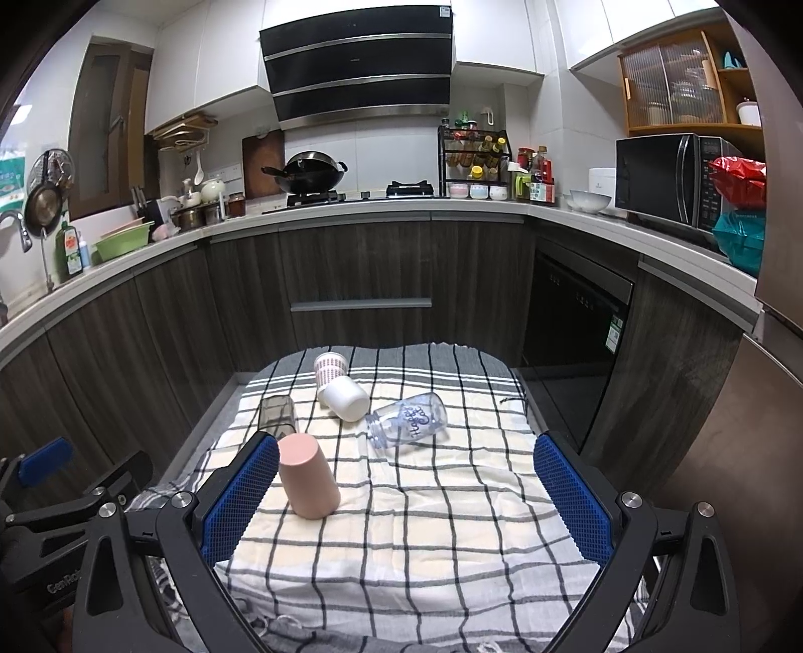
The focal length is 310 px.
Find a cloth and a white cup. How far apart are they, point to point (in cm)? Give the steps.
Cloth: pixel (447, 547), depth ≈ 32.0 cm
White cup: pixel (350, 402), depth ≈ 51.4 cm
Difference across the image ≈ 21.1 cm
Depth difference = 51.4 − 32.0 = 19.4 cm
Straight-line distance = √(difference across the image² + depth difference²) = √(21.1² + 19.4²) = 28.7 cm
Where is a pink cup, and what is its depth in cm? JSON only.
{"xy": [307, 479], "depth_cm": 33.2}
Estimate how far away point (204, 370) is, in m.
1.15
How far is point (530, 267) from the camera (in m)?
1.14
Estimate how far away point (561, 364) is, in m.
0.92
